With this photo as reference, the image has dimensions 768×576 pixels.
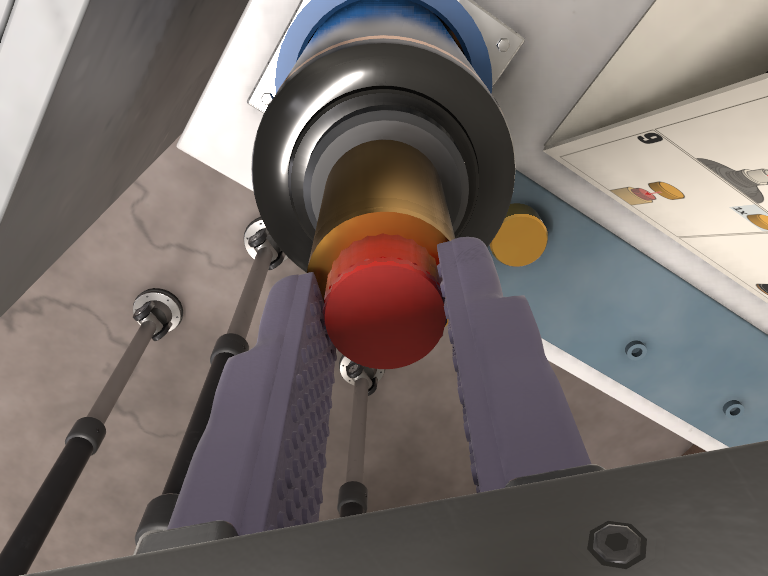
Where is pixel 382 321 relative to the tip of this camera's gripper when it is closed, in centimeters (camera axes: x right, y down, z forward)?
(-0.1, 0.6, -1.0)

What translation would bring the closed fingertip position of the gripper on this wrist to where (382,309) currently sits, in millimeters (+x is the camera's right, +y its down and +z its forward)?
(-1, 3, -11)

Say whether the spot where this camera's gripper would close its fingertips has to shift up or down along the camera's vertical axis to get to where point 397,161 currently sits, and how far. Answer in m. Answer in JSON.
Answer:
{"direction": "up", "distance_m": 0.036}

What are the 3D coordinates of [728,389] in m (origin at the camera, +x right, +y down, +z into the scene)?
(0.260, 0.077, 0.503)

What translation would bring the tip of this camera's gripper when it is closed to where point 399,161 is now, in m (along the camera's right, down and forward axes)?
(0.004, -0.036, 0.029)

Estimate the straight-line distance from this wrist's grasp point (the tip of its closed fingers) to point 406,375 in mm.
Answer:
1289

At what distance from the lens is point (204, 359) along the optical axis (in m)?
1.405

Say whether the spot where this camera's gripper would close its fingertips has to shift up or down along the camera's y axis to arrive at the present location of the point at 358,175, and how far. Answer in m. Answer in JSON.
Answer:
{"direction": "up", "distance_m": 0.031}

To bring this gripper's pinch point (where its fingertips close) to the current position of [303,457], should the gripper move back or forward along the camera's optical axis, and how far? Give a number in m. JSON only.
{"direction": "back", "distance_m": 0.045}

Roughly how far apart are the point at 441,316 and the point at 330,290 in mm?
24

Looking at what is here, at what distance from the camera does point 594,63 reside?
1.299 feet

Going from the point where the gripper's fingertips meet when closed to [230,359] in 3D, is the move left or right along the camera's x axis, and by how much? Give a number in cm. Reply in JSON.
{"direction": "left", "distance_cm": 2.9}

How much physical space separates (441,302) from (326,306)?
0.080 feet

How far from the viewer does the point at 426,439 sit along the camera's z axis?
151.0 cm

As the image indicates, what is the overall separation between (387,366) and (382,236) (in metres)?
0.029

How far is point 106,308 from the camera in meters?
1.345

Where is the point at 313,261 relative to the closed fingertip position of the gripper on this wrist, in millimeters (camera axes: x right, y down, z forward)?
(-16, -8, 0)

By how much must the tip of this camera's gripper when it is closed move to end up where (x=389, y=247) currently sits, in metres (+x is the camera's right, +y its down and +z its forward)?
(0.001, -0.010, -0.009)

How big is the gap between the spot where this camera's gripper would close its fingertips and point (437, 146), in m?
0.067

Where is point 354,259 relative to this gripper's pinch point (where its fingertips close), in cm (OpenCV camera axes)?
(-0.6, -0.8, -1.1)
